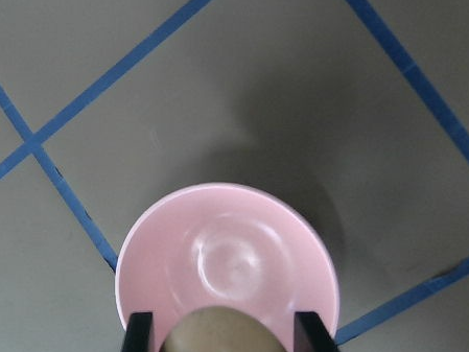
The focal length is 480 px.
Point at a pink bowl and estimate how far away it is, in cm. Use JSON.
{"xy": [218, 243], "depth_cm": 34.0}
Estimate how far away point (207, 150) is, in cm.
34.3
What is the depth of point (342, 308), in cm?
33.0
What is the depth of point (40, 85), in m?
0.371
